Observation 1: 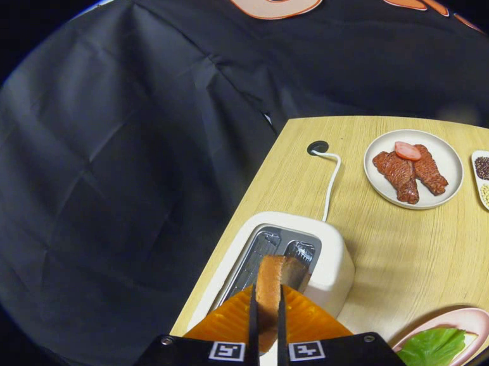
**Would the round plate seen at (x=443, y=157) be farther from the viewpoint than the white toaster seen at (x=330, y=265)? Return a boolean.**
true

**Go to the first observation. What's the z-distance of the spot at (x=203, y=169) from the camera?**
about 881 millimeters

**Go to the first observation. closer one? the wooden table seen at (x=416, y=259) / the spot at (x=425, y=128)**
the wooden table seen at (x=416, y=259)

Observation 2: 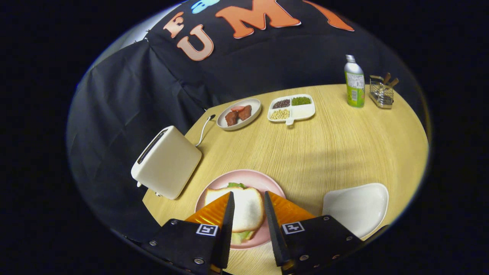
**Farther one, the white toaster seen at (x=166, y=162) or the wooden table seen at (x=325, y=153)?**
the white toaster

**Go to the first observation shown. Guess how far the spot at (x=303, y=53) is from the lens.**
about 525 millimeters

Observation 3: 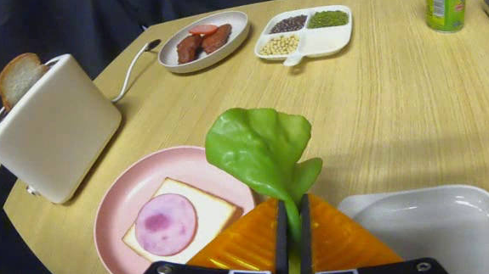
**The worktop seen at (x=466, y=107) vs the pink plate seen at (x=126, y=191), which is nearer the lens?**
the worktop

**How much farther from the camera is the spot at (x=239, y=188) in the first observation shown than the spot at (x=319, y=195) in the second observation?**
768 millimeters

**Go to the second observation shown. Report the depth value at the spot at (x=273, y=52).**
about 458 millimeters

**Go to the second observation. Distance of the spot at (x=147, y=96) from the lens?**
about 718 millimeters

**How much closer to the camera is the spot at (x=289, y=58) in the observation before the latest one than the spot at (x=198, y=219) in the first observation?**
404 millimeters

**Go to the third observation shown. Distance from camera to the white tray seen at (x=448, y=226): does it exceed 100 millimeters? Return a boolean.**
true

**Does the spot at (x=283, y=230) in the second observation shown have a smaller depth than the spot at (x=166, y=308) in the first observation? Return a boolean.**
true

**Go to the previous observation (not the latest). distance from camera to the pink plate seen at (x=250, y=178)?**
about 270 millimeters

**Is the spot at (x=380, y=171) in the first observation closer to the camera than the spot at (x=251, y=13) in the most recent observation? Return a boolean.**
true

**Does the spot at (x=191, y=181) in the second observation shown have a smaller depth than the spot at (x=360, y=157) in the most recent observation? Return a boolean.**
false

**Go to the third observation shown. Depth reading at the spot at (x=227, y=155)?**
about 151 millimeters

